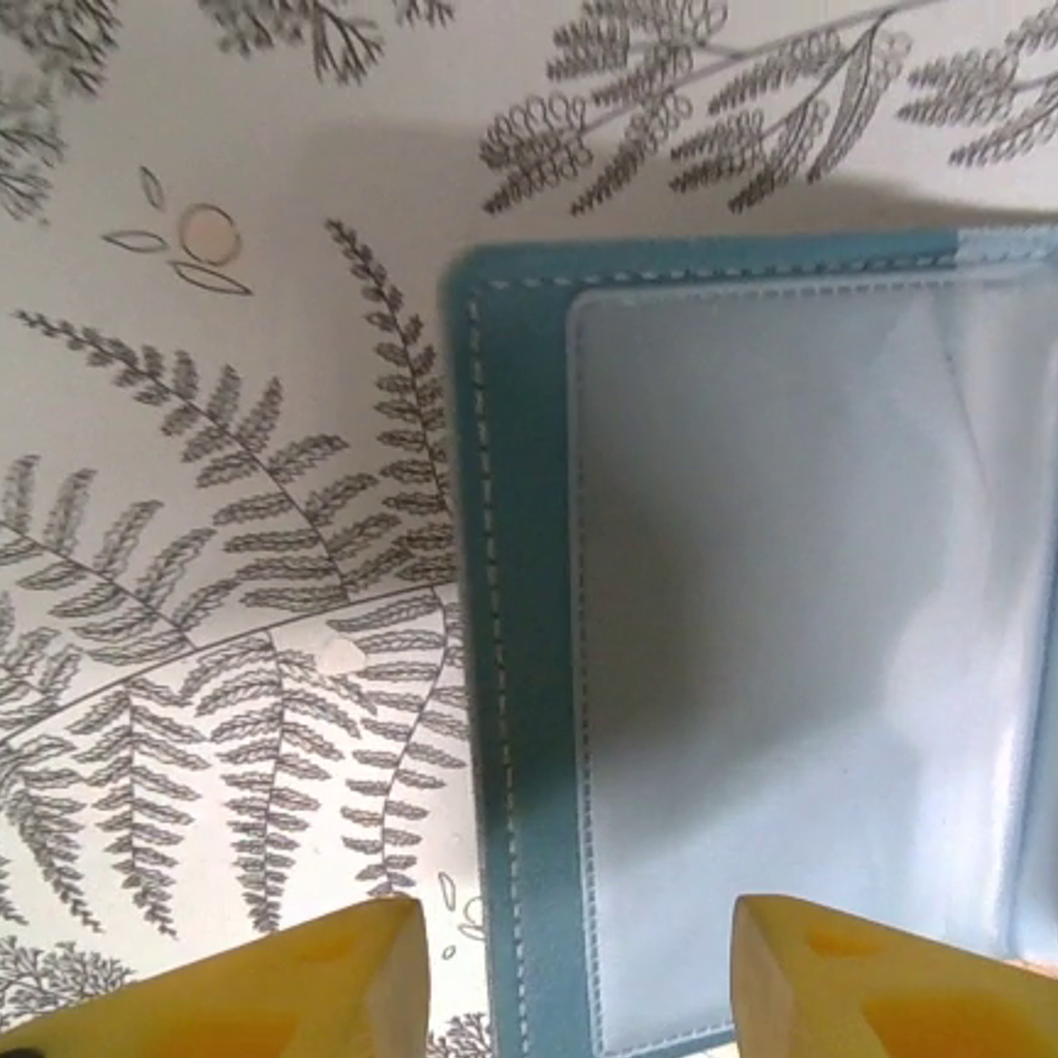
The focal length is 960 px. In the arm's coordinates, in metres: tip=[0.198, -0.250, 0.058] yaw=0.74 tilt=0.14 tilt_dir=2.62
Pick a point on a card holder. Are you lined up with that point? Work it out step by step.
Card holder: at (789, 488)
Spot straight below the gripper: (584, 853)
Gap right in the image ≈ 0.023 m
Gap up in the image ≈ 0.040 m
Image right, in the arm's axes = (cos(yaw), sin(yaw)) = (cos(0.74), sin(0.74)) = (0.738, 0.674)
Image up, in the arm's axes = (-sin(yaw), cos(yaw)) = (-0.674, 0.738)
Move = gap right × image right + gap up × image up = 0.023 × (0.738, 0.674) + 0.040 × (-0.674, 0.738) = (-0.010, 0.045) m
New position = tip + move = (0.198, -0.250) + (-0.010, 0.045) = (0.188, -0.205) m
Distance to move = √((-0.010)² + 0.045²) = 0.046 m
Lined up (within 0.02 m)? 0.046 ≥ 0.02, so no
